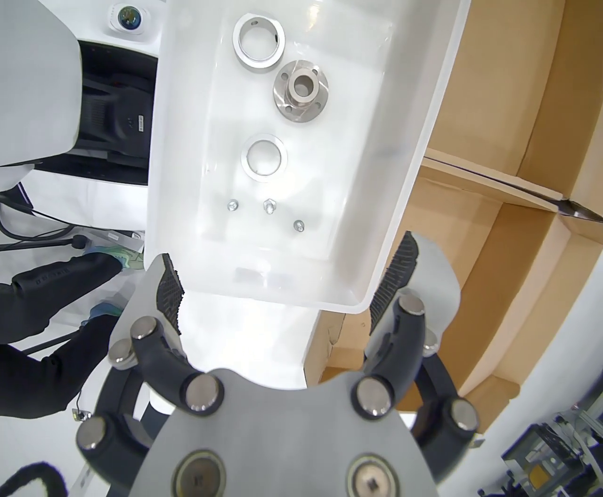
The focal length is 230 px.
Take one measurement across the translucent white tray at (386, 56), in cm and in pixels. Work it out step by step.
Real size: about 19.3 cm
Opposite edges: (153, 120), (421, 158)
Apparent size = sqrt((421 - 153)^2 + (158 - 120)^2) = 271 px
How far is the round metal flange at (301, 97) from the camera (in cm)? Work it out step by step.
Real size: about 6.0 cm
Opposite edges: (301, 60), (301, 122)
Apparent size = 122 - 60 = 62 px
Distance = focal length * real size / apparent size = 230 * 6.0 / 62 = 22.3 cm
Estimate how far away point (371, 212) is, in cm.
21.9
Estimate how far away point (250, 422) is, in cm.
5.2
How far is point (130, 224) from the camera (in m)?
0.63
